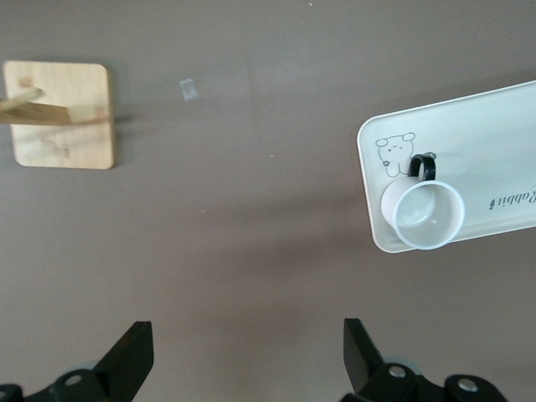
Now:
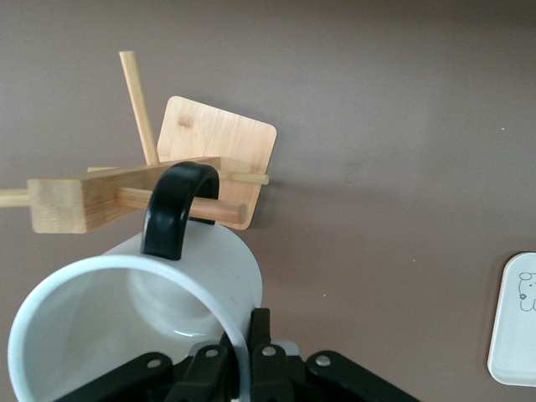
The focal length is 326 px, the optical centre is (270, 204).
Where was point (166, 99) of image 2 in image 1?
[3, 67]
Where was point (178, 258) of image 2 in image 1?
out of view
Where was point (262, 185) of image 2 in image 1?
[111, 122]
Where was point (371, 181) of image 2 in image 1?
[207, 91]
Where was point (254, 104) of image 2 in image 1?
[80, 49]
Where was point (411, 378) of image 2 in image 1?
[309, 270]
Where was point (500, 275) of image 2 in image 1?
[356, 148]
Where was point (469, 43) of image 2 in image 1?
out of view
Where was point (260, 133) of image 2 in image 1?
[91, 74]
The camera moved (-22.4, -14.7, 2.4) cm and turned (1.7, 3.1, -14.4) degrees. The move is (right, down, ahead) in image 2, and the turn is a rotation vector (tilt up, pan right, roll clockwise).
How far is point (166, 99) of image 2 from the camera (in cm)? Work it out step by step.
In image 1: (3, 67)
Lens distortion: small
Without the rotation = (3, 67) rotated by (-1.7, -3.1, 14.4) degrees = (20, 7)
Disparity in x = 20 - 166 = -146 px
Pixels from centre = 20 - 270 = -250 px
Depth = (focal length · move right - pixels from centre · move ahead) / disparity = (326 · (-22.4) - (-250) · 2.4) / (-146) = (-7302.4 - (-600)) / (-146) = -6702.4 / (-146) = 45.9 cm
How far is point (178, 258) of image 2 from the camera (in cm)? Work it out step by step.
In image 1: out of view, so can't triangulate
Depth ≈ 13.4 cm
